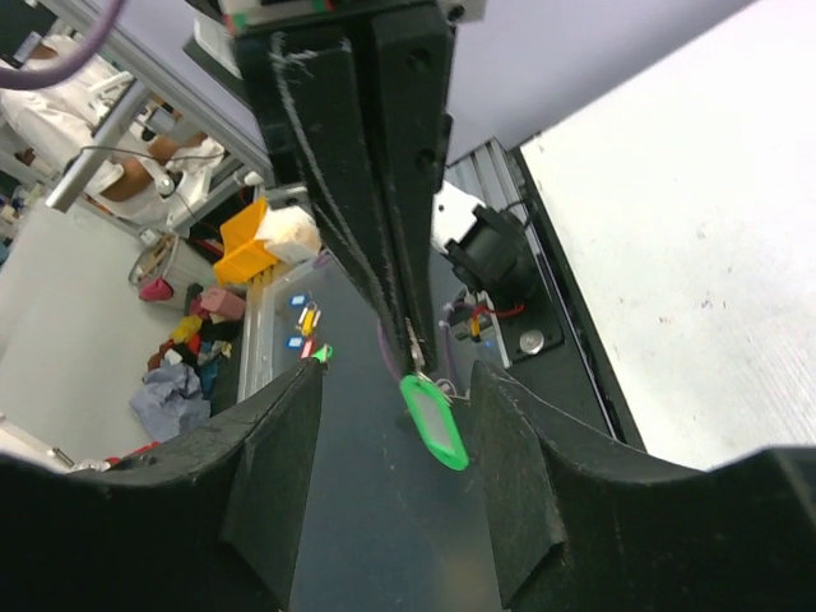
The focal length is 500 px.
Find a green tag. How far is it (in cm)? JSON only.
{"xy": [429, 407], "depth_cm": 19.2}
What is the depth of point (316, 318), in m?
0.863
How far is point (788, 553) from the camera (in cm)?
3.3
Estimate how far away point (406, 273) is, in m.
0.180
